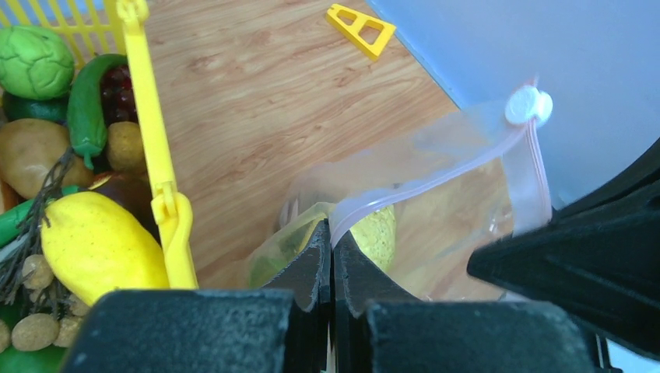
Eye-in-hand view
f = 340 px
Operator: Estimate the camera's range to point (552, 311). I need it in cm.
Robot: The camera is 3.4 centimeters from point (552, 311).
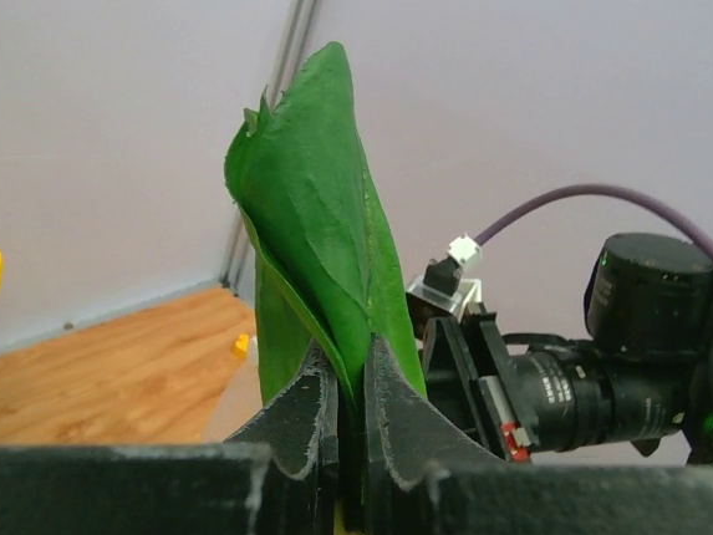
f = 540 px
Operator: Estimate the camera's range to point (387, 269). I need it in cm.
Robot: The camera is 14.5 centimeters from point (387, 269).
